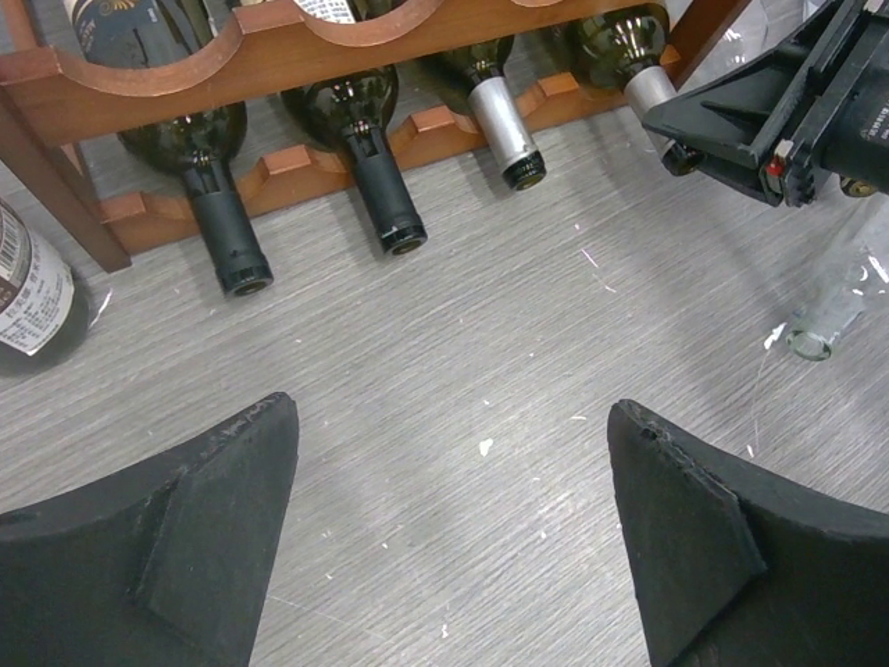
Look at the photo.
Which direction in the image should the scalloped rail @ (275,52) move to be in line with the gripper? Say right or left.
right
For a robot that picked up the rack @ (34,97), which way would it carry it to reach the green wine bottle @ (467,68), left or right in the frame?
right
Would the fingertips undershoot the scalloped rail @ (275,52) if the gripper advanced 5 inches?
yes
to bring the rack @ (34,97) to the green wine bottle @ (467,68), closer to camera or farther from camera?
farther
